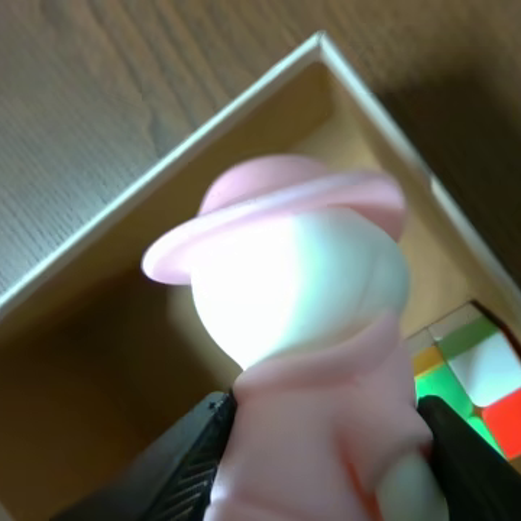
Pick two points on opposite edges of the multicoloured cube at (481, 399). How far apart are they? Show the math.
Real span ~ 6.6 cm
Opposite edges: (437, 321), (515, 457)
Span in pixels = sqrt((515 - 437)**2 + (457 - 321)**2) = 157 px
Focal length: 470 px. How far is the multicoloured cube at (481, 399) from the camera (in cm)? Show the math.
Distance = focal length * real span / span in pixels = 470 * 6.6 / 157 = 19.8 cm
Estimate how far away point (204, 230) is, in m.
0.105
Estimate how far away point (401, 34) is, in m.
0.224
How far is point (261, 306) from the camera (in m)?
0.102
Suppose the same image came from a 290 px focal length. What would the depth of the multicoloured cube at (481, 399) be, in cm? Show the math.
Distance = focal length * real span / span in pixels = 290 * 6.6 / 157 = 12.2 cm
